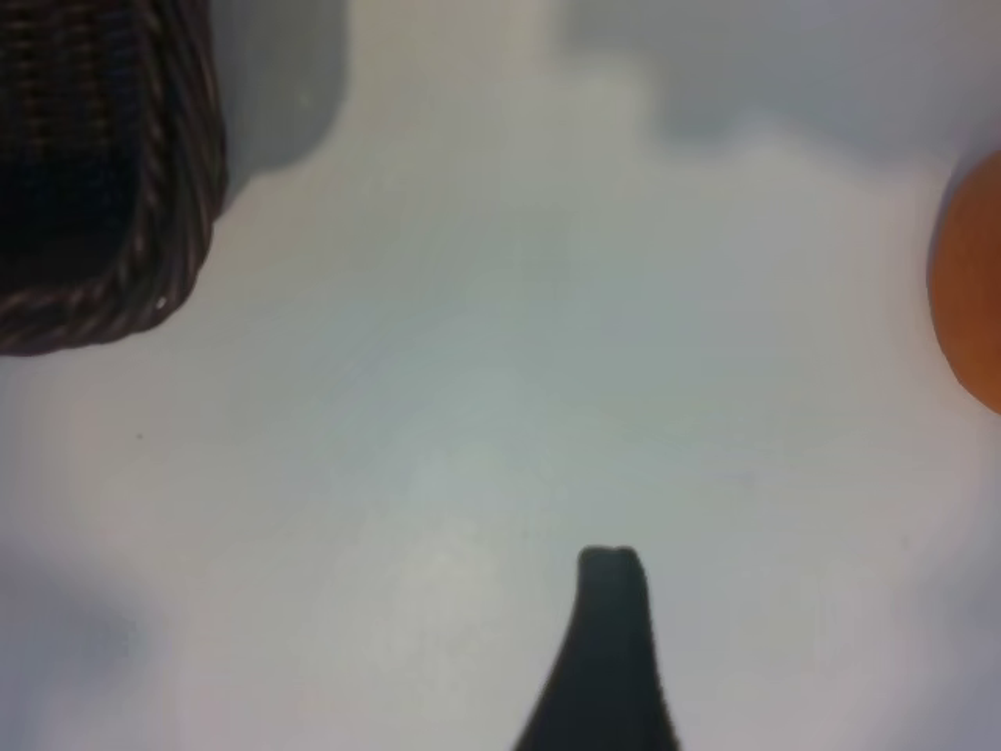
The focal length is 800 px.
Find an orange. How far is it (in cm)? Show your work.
Position in the image: (973, 298)
Edge pixels: (963, 158), (963, 387)
Span in pixels = 387 - 158 = 229 px
Actual span ≈ 6.2 cm
Depth = focal length * actual span / span in pixels = 800 * 6.2 / 229 = 21.7 cm
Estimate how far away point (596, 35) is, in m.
0.224
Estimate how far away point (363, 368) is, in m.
0.232
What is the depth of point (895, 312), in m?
0.223
